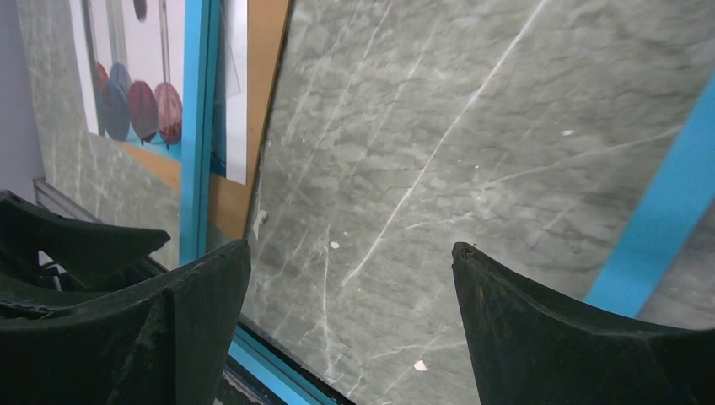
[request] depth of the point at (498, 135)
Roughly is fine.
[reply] Around 20 cm
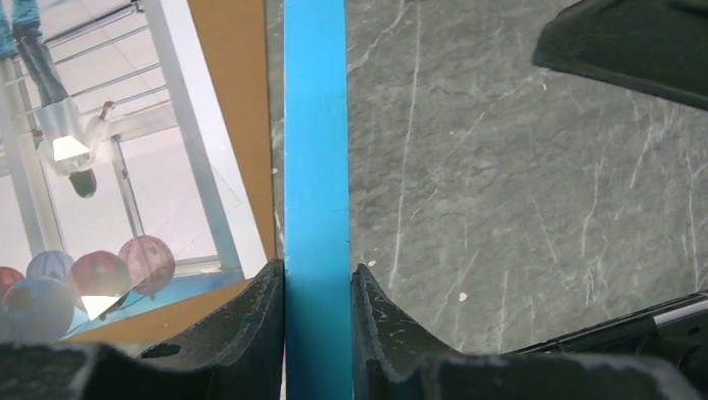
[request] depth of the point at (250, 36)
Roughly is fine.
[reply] Around 48 cm
